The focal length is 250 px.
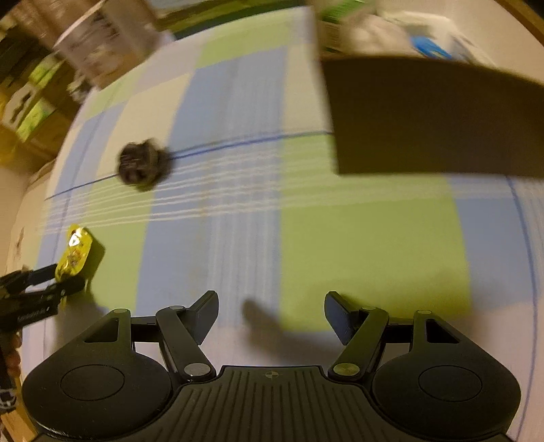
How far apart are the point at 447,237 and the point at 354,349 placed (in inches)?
5.93

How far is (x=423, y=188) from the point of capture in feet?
0.59

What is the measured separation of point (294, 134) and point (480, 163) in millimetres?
174

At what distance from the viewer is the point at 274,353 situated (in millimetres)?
175

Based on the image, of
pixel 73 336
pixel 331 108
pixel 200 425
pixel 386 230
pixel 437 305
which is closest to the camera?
pixel 200 425

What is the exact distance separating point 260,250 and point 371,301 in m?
0.10

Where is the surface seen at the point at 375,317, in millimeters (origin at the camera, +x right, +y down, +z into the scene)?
(39, 31, 87)

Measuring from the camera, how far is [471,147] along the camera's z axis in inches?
5.36

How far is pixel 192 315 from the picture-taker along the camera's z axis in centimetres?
10.0

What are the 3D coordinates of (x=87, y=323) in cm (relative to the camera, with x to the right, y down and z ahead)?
(-22.0, 10.4, 23.3)

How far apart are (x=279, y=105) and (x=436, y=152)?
0.548 ft

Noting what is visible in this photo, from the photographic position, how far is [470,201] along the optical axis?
0.540 feet

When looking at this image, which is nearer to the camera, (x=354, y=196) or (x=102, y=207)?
(x=354, y=196)

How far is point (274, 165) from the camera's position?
22.7cm

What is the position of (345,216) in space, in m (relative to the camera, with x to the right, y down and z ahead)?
(0.058, -0.016, 0.193)

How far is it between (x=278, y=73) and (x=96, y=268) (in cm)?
32.4

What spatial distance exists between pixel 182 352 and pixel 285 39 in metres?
0.40

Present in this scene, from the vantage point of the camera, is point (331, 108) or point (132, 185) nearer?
point (331, 108)

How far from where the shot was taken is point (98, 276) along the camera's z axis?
0.25 meters

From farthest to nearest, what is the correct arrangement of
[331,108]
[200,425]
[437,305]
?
[437,305], [331,108], [200,425]

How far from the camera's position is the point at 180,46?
37.2 centimetres

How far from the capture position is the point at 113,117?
0.35 meters

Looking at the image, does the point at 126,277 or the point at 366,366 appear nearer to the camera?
the point at 366,366
